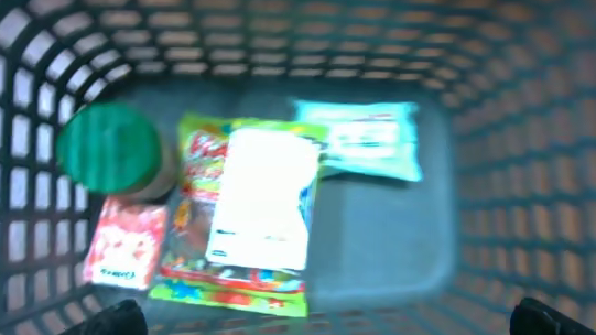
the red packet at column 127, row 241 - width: 2.1 in
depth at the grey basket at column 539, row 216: 11.0 in
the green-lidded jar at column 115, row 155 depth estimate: 9.9 in
